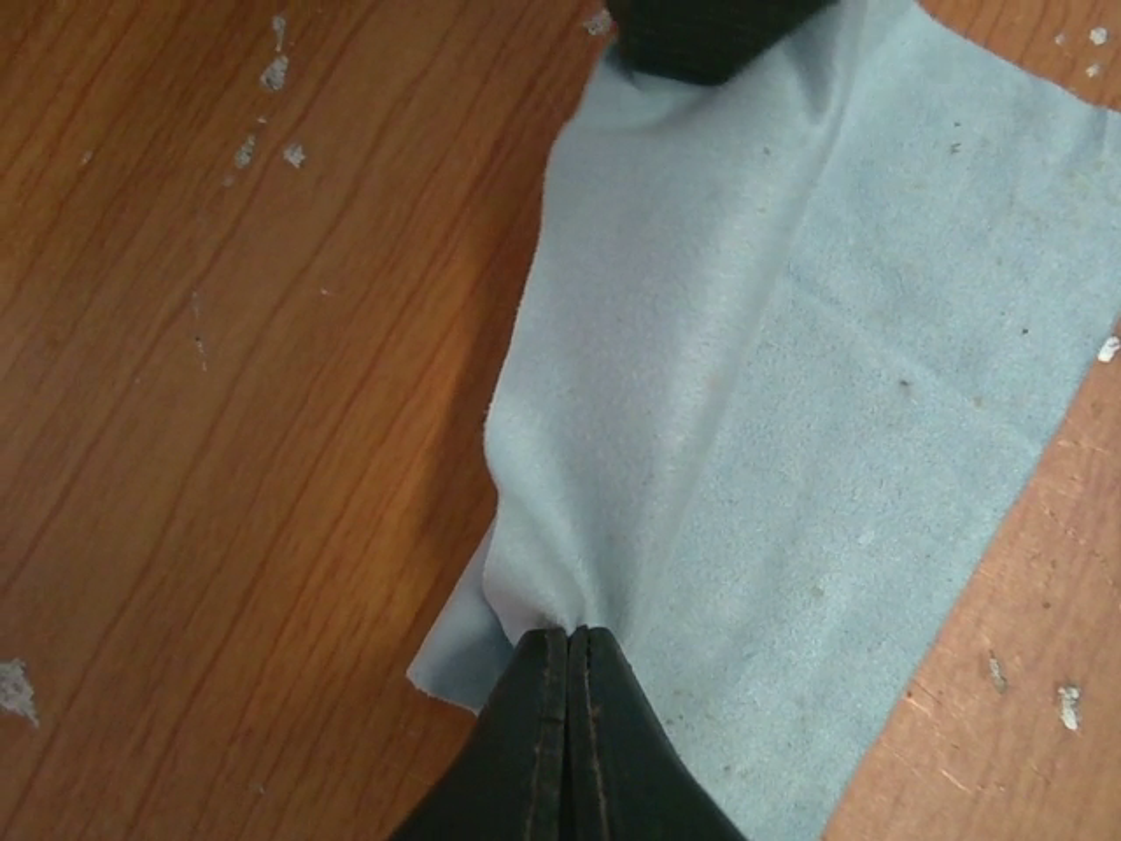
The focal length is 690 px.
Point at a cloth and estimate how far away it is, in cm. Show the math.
Location: (824, 351)
Edge pixels: (531, 271), (999, 524)
Span in the image = sqrt((999 - 531)**2 + (524 - 271)**2) = 532 px
Real span ~ 8.4 cm
Depth = focal length * real span / span in the image = 690 * 8.4 / 532 = 10.9 cm
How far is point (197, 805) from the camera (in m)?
0.107
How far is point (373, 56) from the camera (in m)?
0.123
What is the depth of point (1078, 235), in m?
0.112
